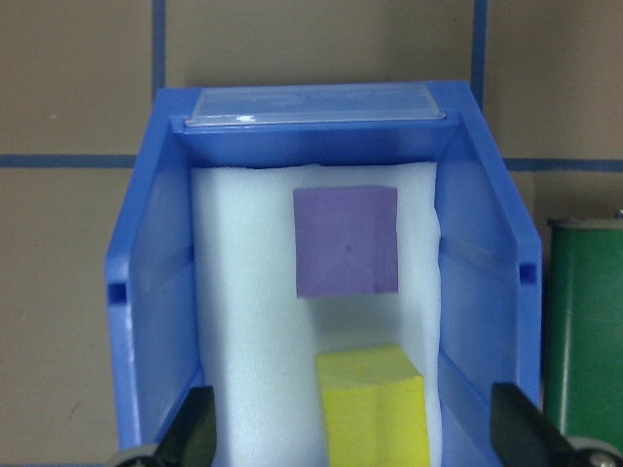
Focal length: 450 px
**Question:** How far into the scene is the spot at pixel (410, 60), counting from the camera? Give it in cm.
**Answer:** Around 32.8 centimetres.

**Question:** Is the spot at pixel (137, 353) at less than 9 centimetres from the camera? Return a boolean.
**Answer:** False

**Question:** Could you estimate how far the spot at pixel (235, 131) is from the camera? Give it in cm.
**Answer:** Around 26.3 centimetres.

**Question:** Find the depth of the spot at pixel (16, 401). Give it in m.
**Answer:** Around 0.344 metres.

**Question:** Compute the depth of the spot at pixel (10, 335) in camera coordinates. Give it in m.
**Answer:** Around 0.339 metres.

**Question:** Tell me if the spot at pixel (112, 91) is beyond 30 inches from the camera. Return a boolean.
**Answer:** False

